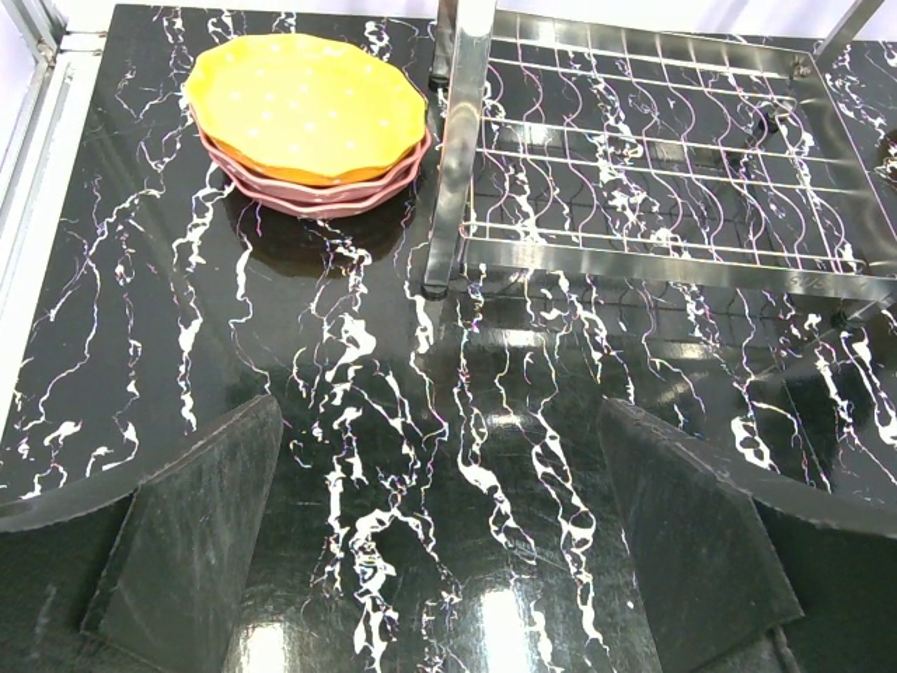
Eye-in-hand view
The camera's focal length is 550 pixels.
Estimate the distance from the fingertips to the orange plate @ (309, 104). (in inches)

16.2in

